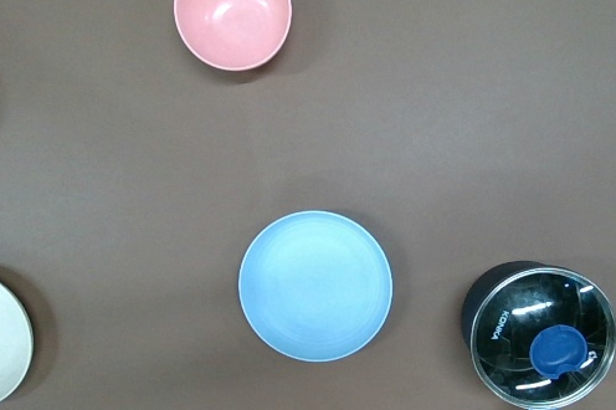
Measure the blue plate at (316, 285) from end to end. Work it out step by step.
Real size ~ 20.1 cm
Edges: (237, 287), (393, 287)
Size in pixels = 393 - 237 = 156 px
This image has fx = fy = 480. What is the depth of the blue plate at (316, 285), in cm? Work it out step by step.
Distance = focal length * real size / size in pixels = 480 * 20.1 / 156 = 61.8 cm
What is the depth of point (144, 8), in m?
0.596
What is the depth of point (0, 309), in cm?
62.0
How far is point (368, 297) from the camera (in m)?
0.639
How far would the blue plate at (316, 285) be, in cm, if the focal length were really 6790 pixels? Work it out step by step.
Distance = focal length * real size / size in pixels = 6790 * 20.1 / 156 = 874.9 cm
